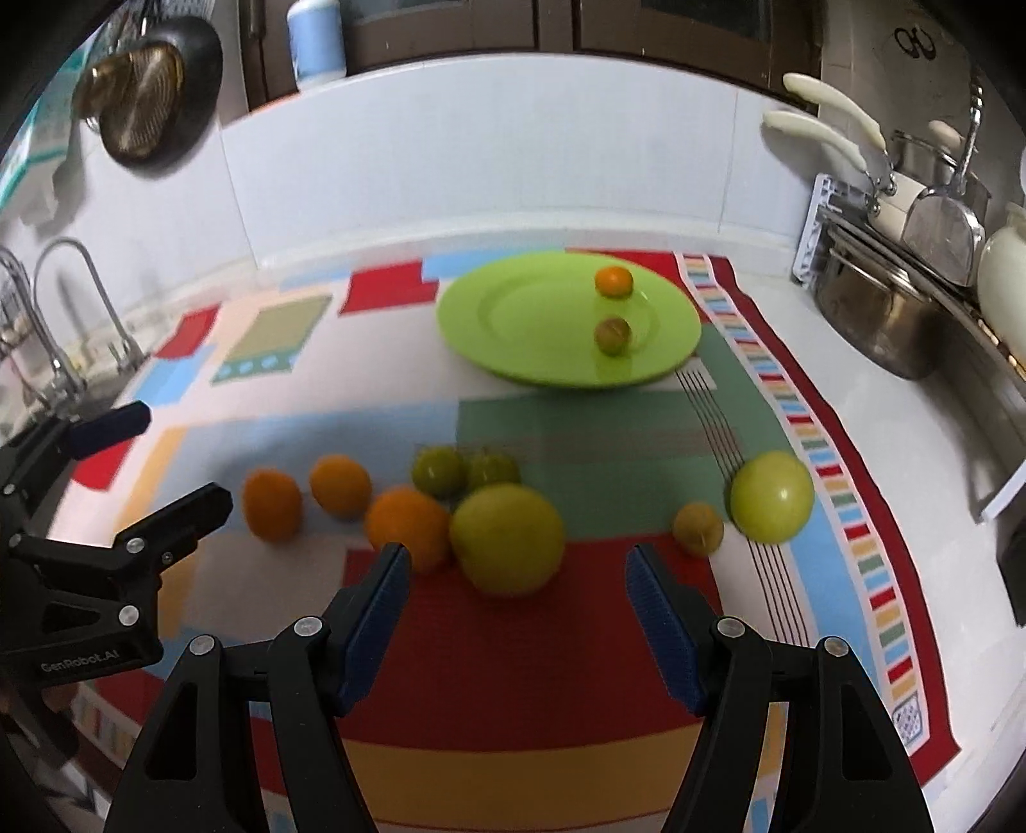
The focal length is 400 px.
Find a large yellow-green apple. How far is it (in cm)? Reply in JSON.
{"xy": [507, 545], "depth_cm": 14.8}
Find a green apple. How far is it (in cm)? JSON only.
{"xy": [771, 495], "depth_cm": 16.4}
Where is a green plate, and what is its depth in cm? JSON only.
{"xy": [526, 314], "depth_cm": 33.0}
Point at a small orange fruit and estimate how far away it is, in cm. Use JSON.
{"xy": [613, 280], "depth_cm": 32.7}
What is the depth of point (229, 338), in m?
0.357
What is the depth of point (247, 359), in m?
0.322
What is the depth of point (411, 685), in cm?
14.6
